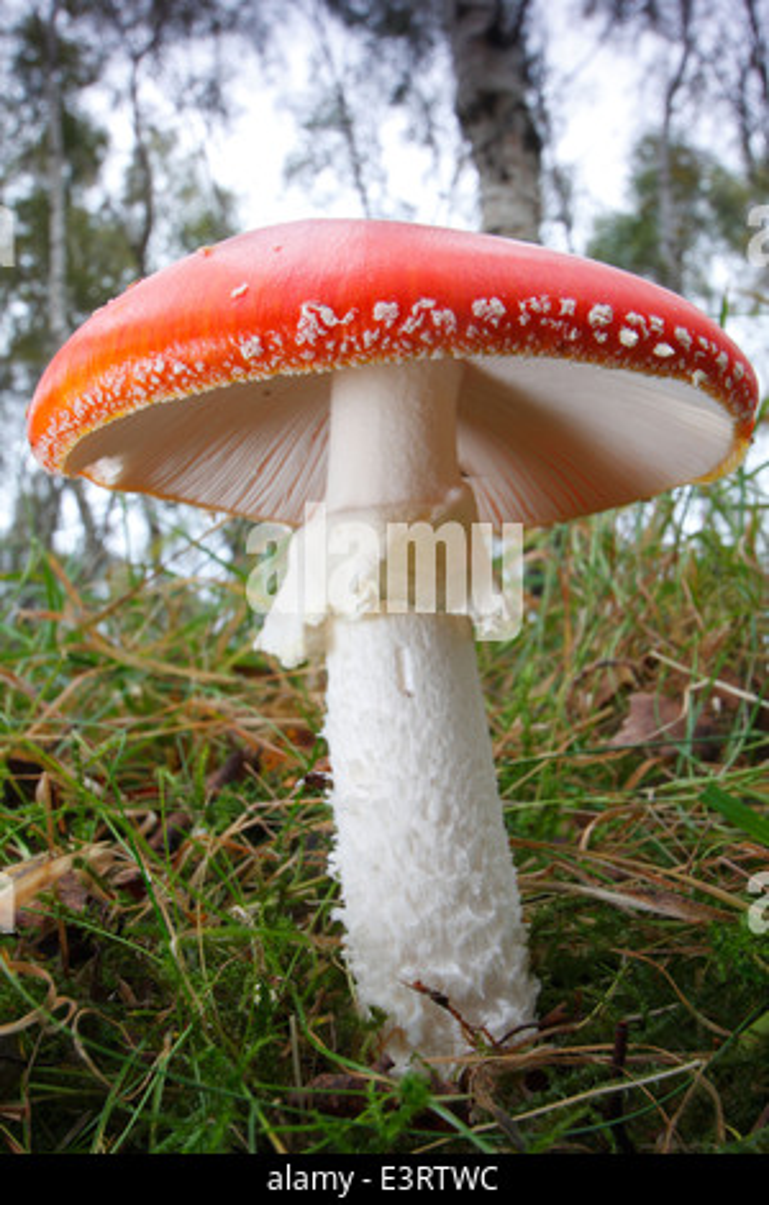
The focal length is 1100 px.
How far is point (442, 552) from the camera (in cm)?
22.2
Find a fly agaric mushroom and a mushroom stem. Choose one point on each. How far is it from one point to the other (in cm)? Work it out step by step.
Fly agaric mushroom: at (398, 444), depth ≈ 21.9 cm
Mushroom stem: at (419, 752), depth ≈ 21.9 cm
Difference in the image plane ≈ 6.1 cm
Depth difference = 21.9 - 21.9 = 0.0 cm
Total distance = sqrt(difference in the image plane^2 + depth difference^2) = sqrt(6.1^2 + 0.0^2) = 6.1 cm
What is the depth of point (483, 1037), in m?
0.213
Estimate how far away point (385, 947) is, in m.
0.215
